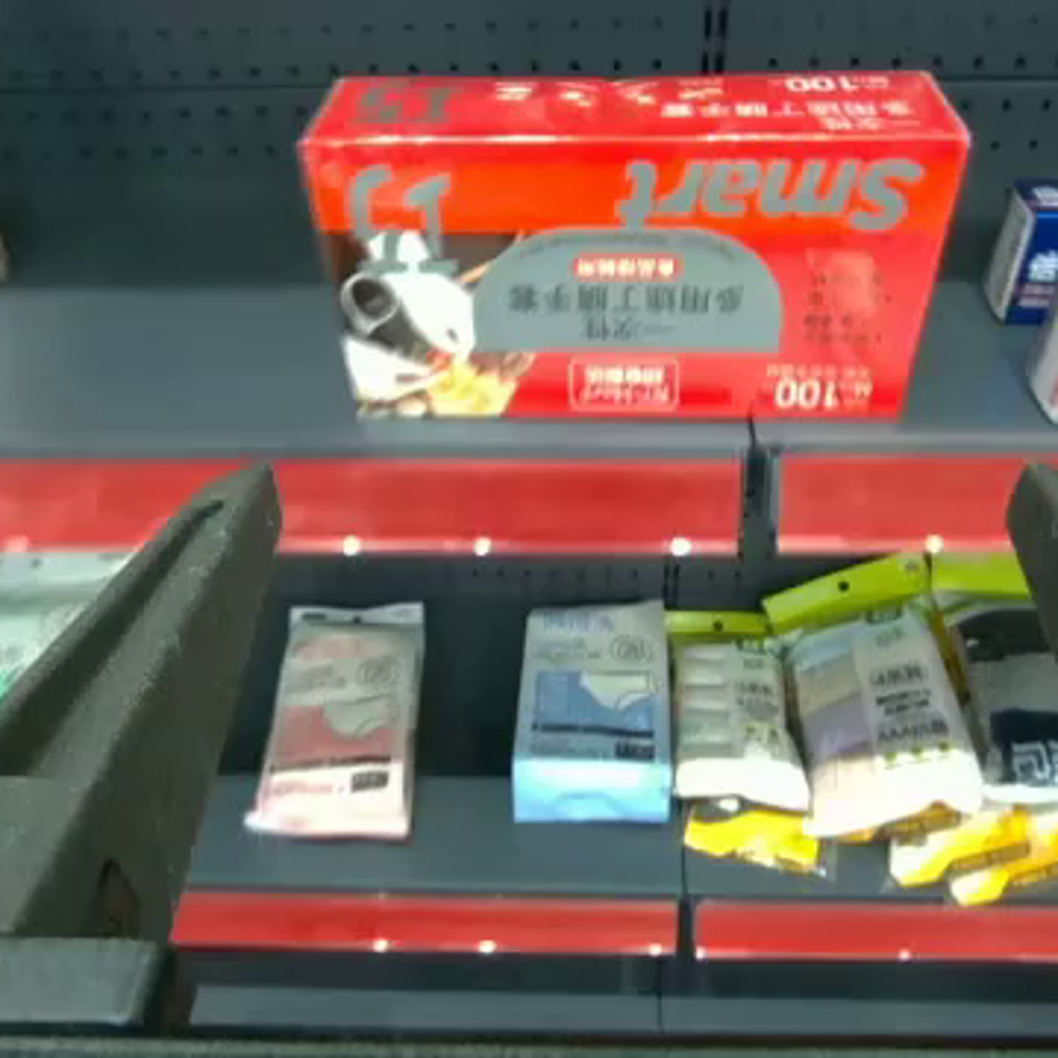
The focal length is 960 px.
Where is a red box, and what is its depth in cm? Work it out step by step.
Position in the image: (630, 248)
Opposite edges: (324, 245), (941, 245)
Size in pixels = 941 − 324 = 617 px
Real size ≈ 23.1 cm
Distance from the camera = focal length × real size ÷ size in pixels = 960 × 23.1 ÷ 617 = 35.9 cm
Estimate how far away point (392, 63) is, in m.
0.602
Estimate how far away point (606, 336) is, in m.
0.387
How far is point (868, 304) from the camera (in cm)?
37.3
